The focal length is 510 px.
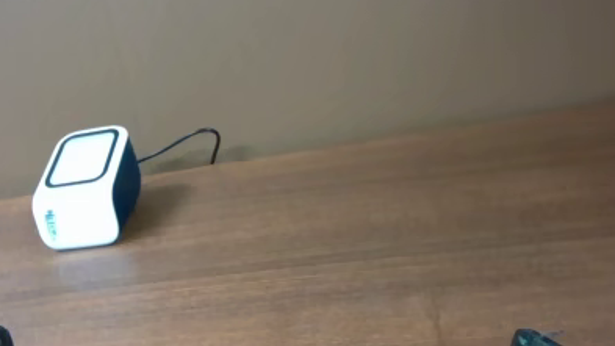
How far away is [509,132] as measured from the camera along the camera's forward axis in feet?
1.91

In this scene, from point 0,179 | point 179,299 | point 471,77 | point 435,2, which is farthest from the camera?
point 0,179

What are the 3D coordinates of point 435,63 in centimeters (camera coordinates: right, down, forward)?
(14.6, -12.7, 59.9)

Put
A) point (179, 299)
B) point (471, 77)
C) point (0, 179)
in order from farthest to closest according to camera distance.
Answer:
point (0, 179) > point (471, 77) > point (179, 299)

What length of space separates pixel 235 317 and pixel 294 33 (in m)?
0.33

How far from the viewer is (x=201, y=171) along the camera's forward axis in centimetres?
63.0

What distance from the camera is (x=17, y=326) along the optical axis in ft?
1.35

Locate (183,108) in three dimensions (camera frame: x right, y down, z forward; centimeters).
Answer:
(-15.3, -7.9, 61.6)

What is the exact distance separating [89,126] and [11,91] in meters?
0.10

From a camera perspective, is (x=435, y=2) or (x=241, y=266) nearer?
(x=241, y=266)

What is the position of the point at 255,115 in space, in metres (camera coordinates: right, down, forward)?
(-0.065, -0.071, 0.621)

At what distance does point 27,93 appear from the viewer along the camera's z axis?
23.70 inches

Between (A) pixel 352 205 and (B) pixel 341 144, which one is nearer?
(A) pixel 352 205

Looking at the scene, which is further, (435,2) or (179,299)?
(435,2)

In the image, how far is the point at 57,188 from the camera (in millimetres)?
495

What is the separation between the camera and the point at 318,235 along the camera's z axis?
0.46 metres

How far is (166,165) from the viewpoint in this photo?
2.130 feet

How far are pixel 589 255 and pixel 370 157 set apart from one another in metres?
0.25

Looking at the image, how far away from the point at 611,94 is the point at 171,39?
1.694ft

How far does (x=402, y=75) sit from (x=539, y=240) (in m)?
0.26

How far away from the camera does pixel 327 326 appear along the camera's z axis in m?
0.36

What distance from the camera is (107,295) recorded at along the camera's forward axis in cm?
42.9

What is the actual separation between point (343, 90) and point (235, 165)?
0.526 ft
